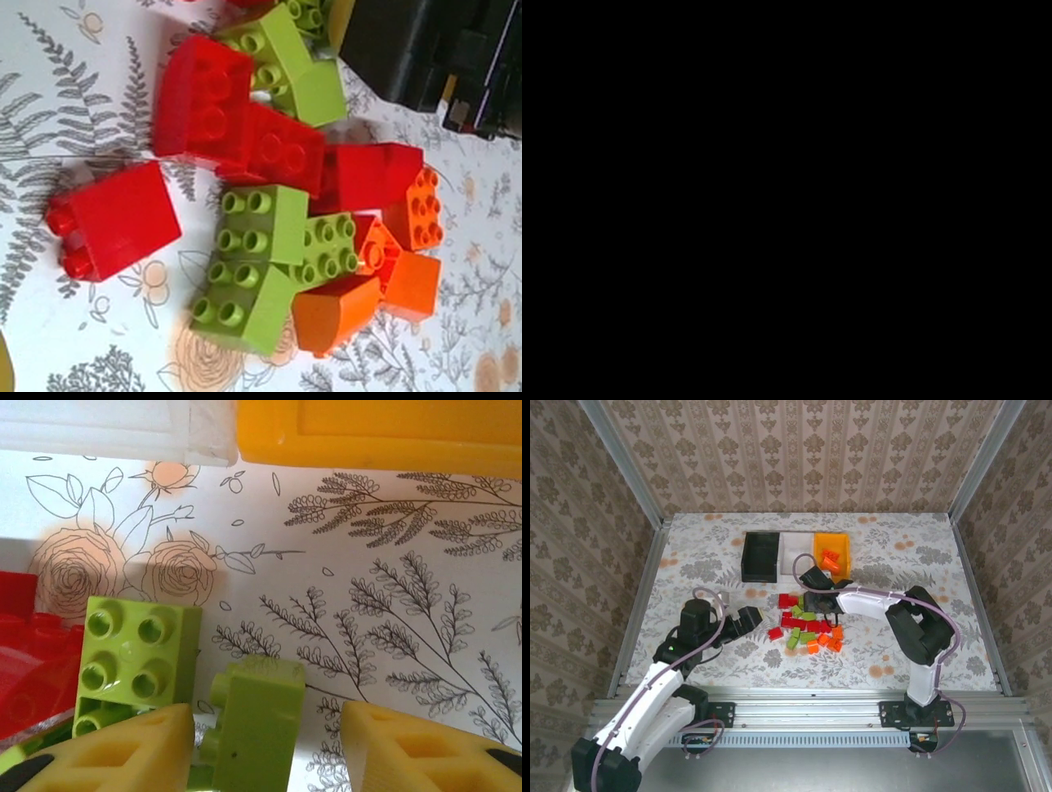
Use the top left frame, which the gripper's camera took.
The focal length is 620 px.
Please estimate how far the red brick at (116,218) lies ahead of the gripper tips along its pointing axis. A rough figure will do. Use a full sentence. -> The approach-axis offset between the TCP and the red brick at (116,218) is 11 cm.
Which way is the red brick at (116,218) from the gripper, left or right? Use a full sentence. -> With the gripper as reference, the red brick at (116,218) sits to the left.
